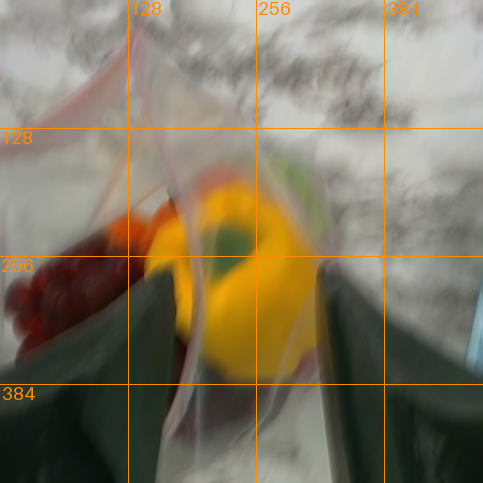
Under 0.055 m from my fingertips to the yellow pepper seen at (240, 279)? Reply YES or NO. NO
